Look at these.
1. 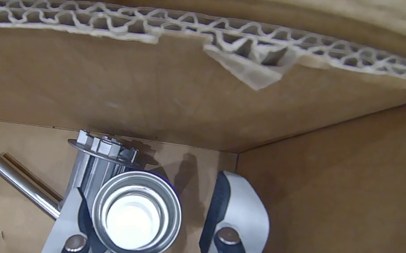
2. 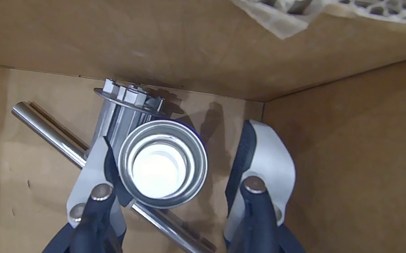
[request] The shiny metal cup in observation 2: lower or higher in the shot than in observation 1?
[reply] higher
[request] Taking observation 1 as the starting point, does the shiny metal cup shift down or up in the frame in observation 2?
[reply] up
